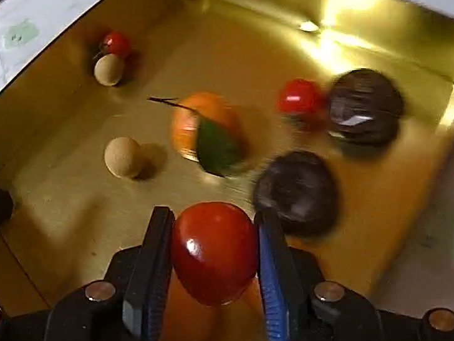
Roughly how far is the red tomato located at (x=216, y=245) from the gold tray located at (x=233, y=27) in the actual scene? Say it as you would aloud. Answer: Twenty-three centimetres.
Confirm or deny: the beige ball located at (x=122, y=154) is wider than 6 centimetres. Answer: No.
